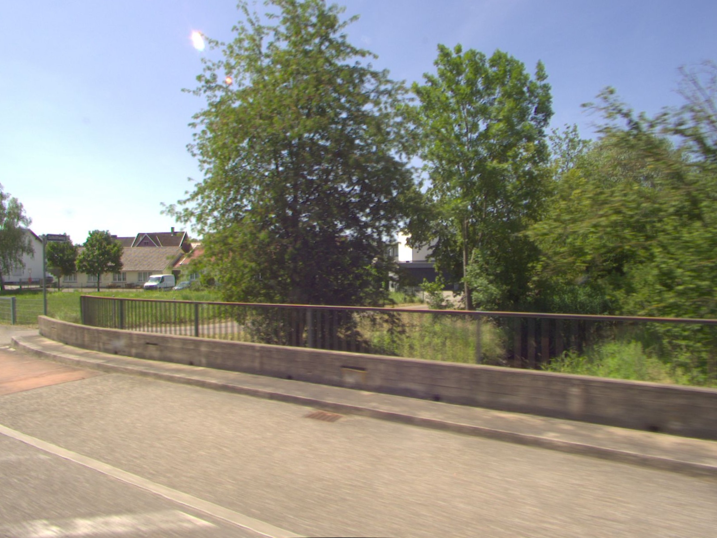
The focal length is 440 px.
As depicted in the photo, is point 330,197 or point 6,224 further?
point 6,224

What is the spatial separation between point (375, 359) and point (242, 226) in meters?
6.17

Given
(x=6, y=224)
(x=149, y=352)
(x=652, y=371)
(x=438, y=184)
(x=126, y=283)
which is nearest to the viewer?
(x=149, y=352)

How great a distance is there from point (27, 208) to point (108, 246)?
46.9ft

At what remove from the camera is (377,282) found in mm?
11596

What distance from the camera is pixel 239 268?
984 cm

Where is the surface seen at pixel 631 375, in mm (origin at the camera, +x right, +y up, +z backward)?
(7815, -2925, -12900)

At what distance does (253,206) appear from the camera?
1117 cm

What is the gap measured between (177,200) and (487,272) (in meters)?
18.1

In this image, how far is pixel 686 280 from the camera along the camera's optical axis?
26.3 ft

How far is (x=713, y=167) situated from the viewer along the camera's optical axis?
7.31 metres

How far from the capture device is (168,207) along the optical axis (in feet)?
34.5

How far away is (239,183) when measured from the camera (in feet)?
37.1

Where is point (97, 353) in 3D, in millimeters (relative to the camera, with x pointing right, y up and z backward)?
(-4813, -1485, -7881)

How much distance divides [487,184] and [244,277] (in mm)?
15187

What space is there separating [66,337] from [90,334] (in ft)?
4.04

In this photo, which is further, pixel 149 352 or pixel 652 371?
pixel 652 371

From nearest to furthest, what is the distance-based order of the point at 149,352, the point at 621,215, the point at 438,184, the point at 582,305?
the point at 149,352, the point at 621,215, the point at 438,184, the point at 582,305

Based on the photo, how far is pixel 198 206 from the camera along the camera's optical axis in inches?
439

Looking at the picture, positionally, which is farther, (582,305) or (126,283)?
(126,283)

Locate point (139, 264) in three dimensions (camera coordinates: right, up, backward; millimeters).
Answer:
(-35682, 694, -70248)

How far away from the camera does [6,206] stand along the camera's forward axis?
56659mm

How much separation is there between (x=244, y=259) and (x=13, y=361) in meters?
4.63
